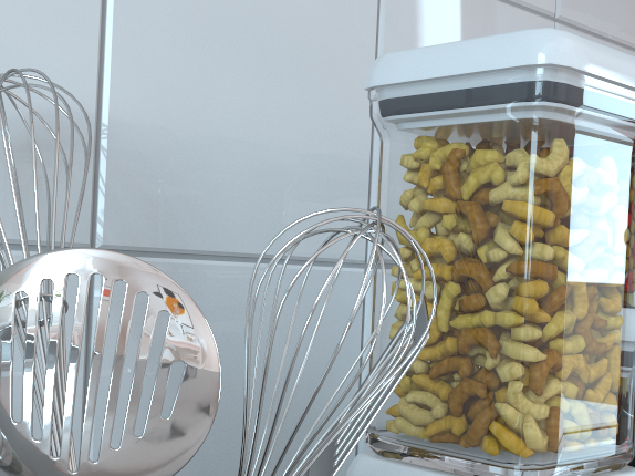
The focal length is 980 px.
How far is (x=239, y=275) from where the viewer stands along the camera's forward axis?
519 millimetres

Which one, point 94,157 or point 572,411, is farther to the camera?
point 94,157

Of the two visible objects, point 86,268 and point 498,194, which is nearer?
point 86,268

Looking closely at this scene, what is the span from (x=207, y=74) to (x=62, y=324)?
204 mm

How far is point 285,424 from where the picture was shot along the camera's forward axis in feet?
1.78

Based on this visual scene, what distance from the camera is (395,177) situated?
39 cm

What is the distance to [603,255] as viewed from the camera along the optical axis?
14.7 inches

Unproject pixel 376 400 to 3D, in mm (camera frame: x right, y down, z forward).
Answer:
(16, 43, 260)

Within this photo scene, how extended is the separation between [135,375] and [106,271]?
0.02 metres

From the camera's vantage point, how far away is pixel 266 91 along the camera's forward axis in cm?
53

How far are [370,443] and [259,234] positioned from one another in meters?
0.17

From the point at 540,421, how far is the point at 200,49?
0.86 feet

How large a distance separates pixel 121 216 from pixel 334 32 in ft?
0.58

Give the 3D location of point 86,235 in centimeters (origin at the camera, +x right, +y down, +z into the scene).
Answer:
(-11, 0, 46)

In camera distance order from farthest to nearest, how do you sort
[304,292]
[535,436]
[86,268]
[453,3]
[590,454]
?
1. [453,3]
2. [304,292]
3. [590,454]
4. [535,436]
5. [86,268]

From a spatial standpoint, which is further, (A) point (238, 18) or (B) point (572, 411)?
(A) point (238, 18)

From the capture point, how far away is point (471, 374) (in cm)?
36

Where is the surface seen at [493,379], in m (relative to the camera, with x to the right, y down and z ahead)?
(0.06, 0.05, 0.35)

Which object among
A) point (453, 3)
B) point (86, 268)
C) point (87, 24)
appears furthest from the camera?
point (453, 3)

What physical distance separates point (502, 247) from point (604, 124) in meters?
0.06

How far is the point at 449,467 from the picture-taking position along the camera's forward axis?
0.37 meters

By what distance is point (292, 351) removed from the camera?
1.79ft

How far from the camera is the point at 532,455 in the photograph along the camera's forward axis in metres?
0.34
